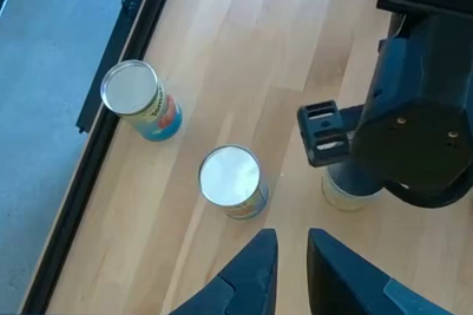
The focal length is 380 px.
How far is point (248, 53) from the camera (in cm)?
54.7
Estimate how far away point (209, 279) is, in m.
0.48
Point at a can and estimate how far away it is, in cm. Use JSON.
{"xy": [137, 98], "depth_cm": 44.2}
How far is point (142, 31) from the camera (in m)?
0.56
